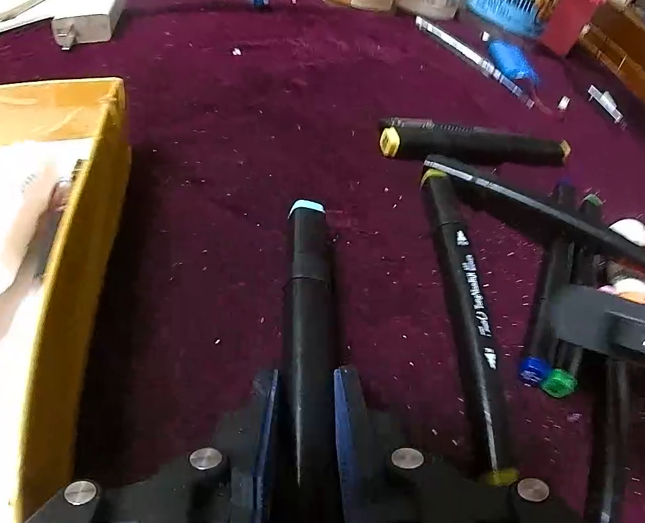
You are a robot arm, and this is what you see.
A straight line from the surface at (72,334) to the surface at (249,418) would be 6 cm long.
A straight line from the surface at (342,202) to the surface at (285,90) would be 9 cm long.
A straight line from the surface at (230,103) to the surface at (594,29) would be 124 cm long.
